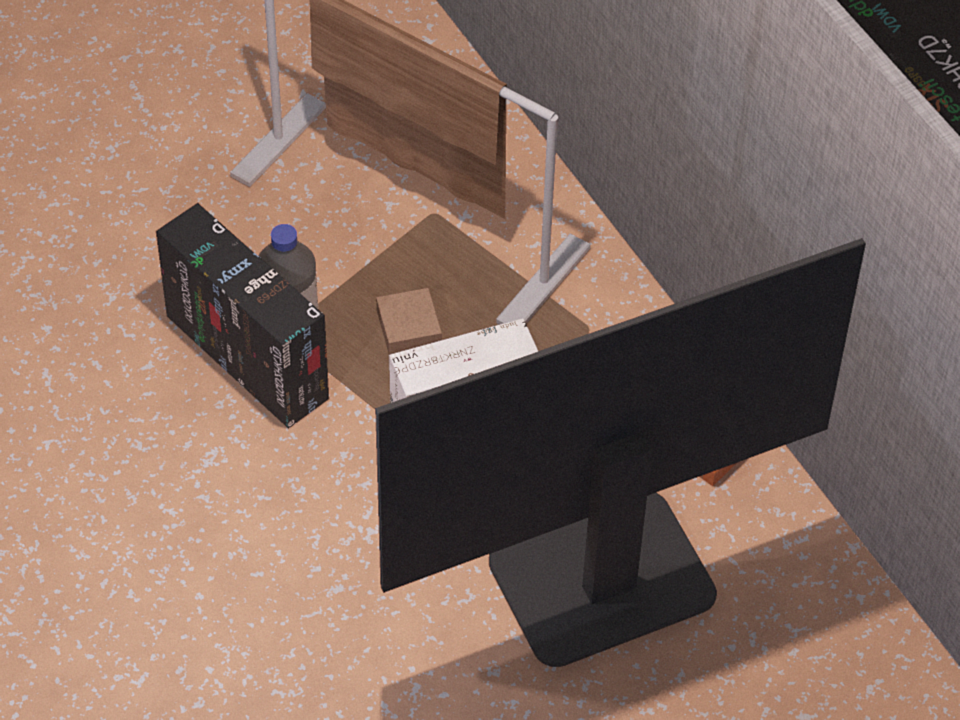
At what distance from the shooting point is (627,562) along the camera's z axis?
9.628 ft

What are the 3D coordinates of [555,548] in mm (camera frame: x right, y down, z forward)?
(85, 211, 3017)

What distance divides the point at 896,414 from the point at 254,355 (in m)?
0.862

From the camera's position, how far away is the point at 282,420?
311.9 centimetres

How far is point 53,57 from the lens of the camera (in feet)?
11.348

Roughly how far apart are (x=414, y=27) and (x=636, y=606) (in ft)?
3.003

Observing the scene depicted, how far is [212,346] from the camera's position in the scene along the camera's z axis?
315.5cm

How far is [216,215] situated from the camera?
3.308m

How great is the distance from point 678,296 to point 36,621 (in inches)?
49.71

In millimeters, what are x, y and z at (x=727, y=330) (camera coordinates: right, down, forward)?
(249, -30, 2705)

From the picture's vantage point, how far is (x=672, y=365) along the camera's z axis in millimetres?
2712

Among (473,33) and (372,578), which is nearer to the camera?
(372,578)

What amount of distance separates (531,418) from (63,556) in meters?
0.638

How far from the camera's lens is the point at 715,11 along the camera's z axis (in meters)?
3.404

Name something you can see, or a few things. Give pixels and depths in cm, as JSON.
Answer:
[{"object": "monitor", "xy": [609, 452], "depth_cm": 276.8}]

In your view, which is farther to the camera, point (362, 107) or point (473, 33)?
point (473, 33)

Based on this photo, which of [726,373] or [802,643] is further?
[802,643]

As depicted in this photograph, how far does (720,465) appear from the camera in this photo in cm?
291.2
